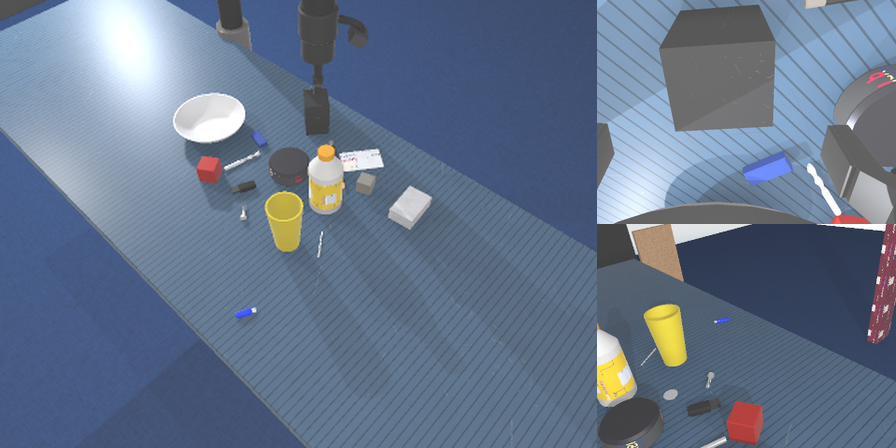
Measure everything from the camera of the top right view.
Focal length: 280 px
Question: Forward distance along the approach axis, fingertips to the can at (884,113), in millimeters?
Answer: roughly 90 mm

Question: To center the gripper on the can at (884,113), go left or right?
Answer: right

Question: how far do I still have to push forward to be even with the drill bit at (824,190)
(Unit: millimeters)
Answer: roughly 120 mm

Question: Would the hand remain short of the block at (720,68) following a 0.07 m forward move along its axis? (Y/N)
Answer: N

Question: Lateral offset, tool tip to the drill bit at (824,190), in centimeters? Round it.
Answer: right: 11 cm

